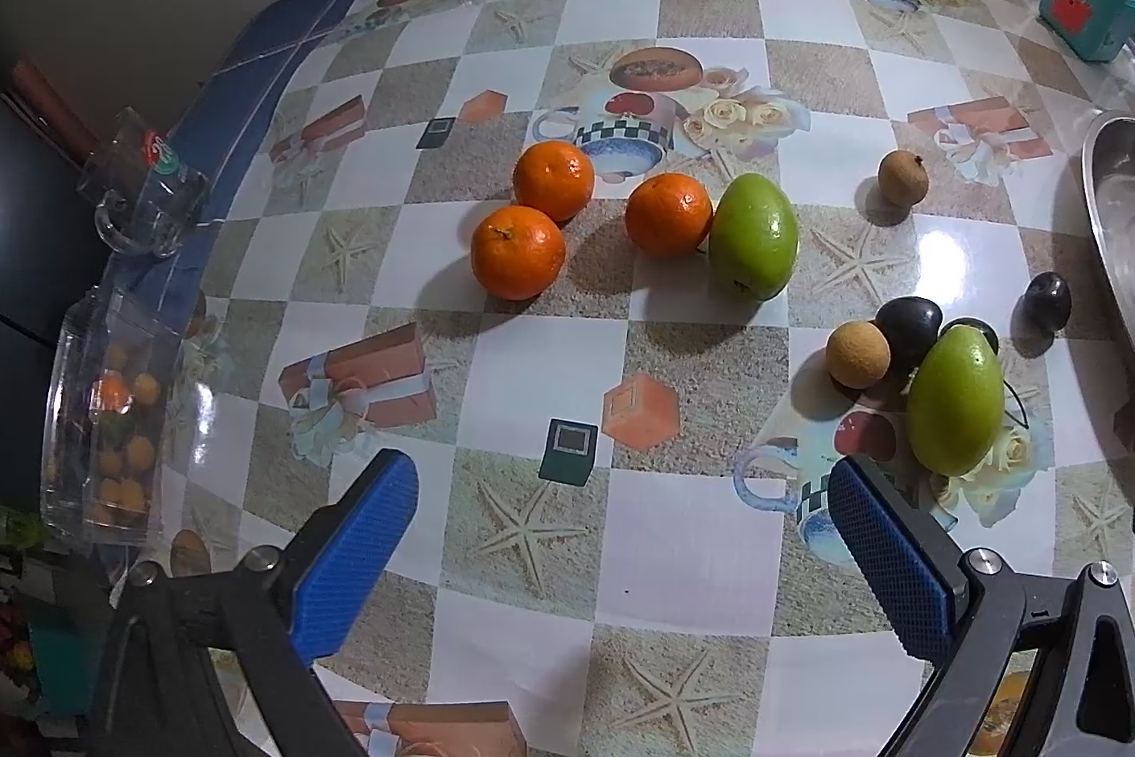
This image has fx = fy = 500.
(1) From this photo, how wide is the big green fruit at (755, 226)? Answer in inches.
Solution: I'd say 1.3 inches.
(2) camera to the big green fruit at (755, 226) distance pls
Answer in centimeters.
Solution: 17.4 centimeters from the camera.
